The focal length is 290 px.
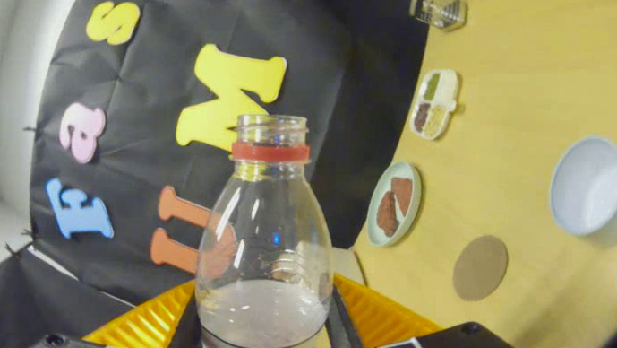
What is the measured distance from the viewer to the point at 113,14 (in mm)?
762

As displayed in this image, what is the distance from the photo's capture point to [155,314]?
9.1 centimetres

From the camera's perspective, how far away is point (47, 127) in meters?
0.86

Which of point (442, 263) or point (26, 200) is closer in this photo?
point (442, 263)

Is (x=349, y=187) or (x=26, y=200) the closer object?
(x=349, y=187)

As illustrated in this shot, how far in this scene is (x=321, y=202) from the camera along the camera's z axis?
836mm

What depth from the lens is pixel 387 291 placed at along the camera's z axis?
53.5cm

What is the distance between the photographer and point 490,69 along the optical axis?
387 millimetres

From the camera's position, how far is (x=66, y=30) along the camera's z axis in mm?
773

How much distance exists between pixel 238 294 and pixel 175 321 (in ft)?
0.09

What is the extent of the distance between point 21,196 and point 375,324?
1719 millimetres

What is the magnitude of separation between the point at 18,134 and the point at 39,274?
0.80 m

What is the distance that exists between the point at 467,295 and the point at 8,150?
187.6cm

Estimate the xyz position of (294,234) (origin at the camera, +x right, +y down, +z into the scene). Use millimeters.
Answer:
(-5, 24, 102)

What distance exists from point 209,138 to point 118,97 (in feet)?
1.31

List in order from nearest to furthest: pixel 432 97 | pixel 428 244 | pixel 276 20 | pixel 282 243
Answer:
1. pixel 282 243
2. pixel 428 244
3. pixel 432 97
4. pixel 276 20

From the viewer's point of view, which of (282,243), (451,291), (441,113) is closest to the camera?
(282,243)

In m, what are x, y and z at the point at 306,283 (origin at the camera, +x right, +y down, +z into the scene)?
(0.001, 0.046, 0.102)

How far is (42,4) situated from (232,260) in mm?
1742

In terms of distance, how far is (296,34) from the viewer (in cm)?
75.7

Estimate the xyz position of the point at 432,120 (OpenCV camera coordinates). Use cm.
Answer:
(26.0, -12.1, 56.0)

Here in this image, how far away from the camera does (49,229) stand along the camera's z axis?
0.95 meters

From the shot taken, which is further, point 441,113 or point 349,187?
point 349,187
